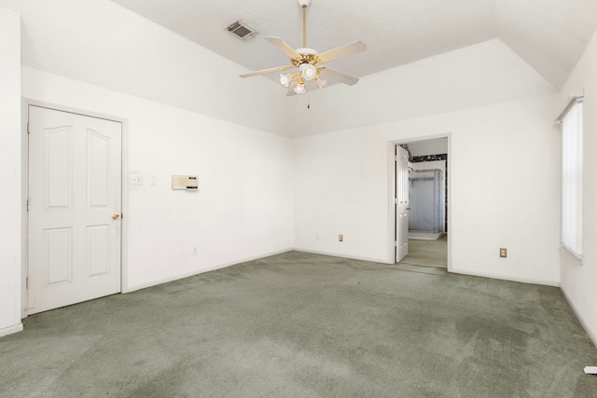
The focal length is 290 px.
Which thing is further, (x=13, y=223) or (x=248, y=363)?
(x=13, y=223)

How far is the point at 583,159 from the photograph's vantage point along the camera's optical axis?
8.50 feet

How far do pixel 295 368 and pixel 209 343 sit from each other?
0.77 meters

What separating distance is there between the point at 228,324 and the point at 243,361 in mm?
654

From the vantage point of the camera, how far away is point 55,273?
3.04 meters

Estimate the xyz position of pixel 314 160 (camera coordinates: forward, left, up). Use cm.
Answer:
(596, -34, 79)

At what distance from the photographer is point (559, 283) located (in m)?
3.64

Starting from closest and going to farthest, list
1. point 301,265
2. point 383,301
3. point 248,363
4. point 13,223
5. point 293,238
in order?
1. point 248,363
2. point 13,223
3. point 383,301
4. point 301,265
5. point 293,238

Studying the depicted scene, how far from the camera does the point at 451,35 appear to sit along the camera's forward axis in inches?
131

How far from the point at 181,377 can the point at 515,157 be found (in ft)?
15.1

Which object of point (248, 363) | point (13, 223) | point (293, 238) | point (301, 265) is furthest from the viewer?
point (293, 238)

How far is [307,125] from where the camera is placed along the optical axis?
226 inches

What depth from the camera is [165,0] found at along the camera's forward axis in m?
2.72

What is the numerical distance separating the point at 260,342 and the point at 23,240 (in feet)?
8.37

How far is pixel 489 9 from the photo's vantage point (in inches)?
113

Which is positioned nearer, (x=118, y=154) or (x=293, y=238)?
(x=118, y=154)

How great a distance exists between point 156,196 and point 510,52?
483 cm

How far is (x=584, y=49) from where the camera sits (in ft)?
8.22

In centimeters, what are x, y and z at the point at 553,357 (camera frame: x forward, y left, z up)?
(207, -184, -114)

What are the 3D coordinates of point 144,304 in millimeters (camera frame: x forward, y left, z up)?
(3148, 1693, -1156)

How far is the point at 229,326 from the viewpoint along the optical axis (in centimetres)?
263

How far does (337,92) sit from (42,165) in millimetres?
4093

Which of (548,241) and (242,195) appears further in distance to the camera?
(242,195)
